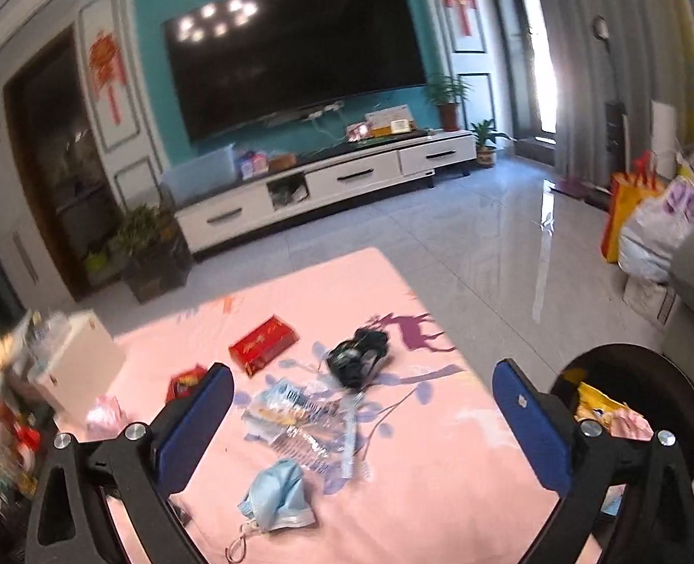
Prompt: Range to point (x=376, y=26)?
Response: 1.63 metres

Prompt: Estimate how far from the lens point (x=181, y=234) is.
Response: 1.80 metres

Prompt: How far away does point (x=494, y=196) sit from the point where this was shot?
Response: 1.74 metres

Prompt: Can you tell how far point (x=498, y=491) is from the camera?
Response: 0.21 metres

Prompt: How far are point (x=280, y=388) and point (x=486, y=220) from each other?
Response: 1.47 metres

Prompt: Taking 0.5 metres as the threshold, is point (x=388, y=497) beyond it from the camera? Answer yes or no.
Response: no

